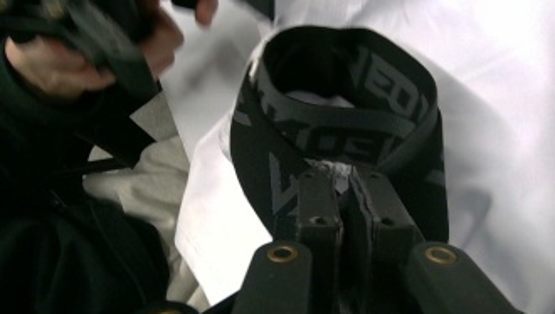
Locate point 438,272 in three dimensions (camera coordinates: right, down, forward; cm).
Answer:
(2.8, 2.0, 6.0)

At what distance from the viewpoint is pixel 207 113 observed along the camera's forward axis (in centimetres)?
27.5

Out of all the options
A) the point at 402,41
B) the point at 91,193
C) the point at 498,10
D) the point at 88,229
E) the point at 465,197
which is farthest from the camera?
the point at 91,193

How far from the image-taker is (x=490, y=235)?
0.126m

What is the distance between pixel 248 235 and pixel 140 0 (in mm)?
155

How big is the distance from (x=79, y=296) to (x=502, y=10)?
344 mm

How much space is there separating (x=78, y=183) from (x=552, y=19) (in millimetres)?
504

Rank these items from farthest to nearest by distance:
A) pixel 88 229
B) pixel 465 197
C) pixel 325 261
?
pixel 88 229 → pixel 465 197 → pixel 325 261

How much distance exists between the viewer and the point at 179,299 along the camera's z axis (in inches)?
12.08

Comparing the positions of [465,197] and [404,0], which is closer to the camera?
[465,197]

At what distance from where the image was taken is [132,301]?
0.302 metres

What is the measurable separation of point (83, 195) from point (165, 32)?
11.30 inches

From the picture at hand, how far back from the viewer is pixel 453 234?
0.441 feet

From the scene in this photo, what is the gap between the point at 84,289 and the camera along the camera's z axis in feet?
0.989

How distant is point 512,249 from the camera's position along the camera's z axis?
12.0 cm

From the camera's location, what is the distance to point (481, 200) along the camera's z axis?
5.23 inches

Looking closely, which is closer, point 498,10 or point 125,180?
point 498,10

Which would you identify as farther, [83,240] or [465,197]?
[83,240]

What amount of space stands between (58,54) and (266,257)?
207mm

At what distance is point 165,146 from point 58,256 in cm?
15.2

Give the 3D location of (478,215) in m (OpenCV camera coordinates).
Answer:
(0.075, 0.022, 0.131)

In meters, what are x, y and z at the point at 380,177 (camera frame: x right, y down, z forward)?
(0.027, 0.005, 0.093)

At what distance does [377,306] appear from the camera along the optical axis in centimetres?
7.3
